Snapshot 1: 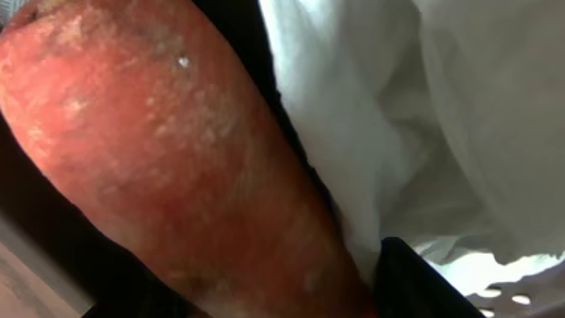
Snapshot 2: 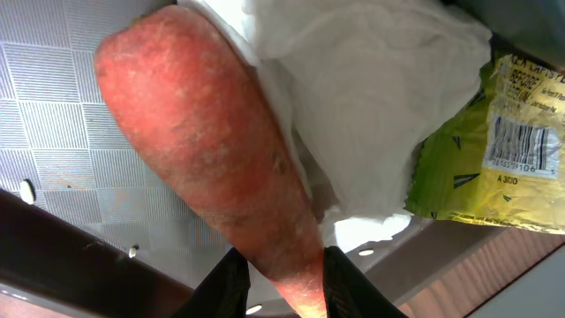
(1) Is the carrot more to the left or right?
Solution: Left
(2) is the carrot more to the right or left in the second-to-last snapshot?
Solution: Left
